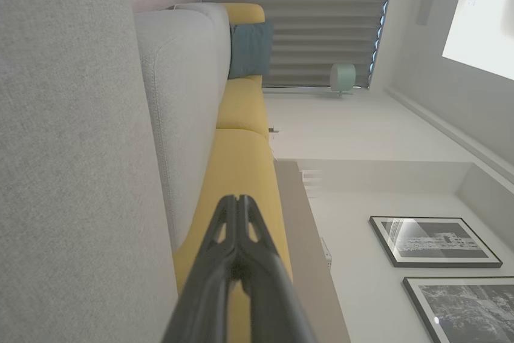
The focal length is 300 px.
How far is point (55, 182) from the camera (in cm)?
19.9
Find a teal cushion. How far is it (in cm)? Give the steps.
Position in the image: (250, 36)
Edge pixels: (249, 74), (252, 23)
Apparent size = √((252 - 249)² + (74 - 23)²) = 51 px
True size ≈ 43.1 cm
Depth = focal length · true size / apparent size = 300 · 43.1 / 51 = 253.5 cm
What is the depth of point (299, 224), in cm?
150.9
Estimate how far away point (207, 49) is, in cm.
115.1
